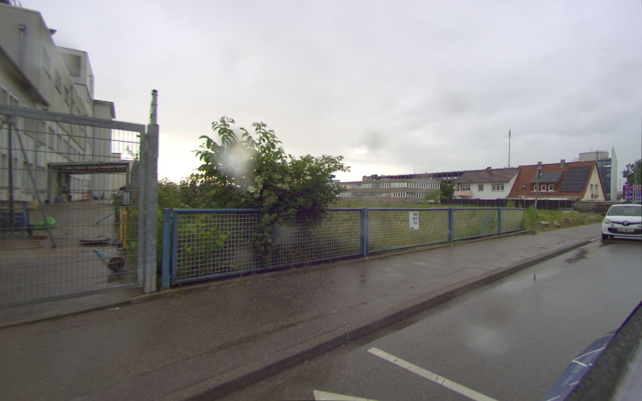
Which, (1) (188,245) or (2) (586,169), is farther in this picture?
(2) (586,169)

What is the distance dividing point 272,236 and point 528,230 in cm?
1381

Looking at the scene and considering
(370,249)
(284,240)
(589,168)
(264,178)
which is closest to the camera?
(264,178)

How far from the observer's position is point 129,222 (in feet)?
13.8

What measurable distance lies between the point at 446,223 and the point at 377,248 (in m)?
3.27

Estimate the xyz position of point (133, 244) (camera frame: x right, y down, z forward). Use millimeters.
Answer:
(-2310, 583, 4183)

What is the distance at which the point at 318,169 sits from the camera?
20.4 ft

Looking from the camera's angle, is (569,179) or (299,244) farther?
(569,179)

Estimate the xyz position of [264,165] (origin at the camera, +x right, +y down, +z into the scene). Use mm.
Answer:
(-881, -501, 5608)

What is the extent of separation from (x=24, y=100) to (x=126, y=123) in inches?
834

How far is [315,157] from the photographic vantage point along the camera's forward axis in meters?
6.97

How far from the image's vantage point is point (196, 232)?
495 centimetres

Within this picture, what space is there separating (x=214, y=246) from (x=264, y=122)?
2.24 m

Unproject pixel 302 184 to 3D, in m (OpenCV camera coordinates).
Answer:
(-0.26, -0.21, 6.09)

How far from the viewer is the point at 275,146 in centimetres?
616

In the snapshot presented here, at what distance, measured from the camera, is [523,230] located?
574 inches

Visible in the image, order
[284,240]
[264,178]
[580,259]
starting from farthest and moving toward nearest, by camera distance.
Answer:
[580,259]
[284,240]
[264,178]

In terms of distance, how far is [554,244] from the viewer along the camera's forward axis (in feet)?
35.4

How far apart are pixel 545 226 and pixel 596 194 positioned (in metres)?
49.1

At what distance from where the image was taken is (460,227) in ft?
35.3

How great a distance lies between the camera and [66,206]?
3762 millimetres

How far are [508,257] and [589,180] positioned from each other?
198ft
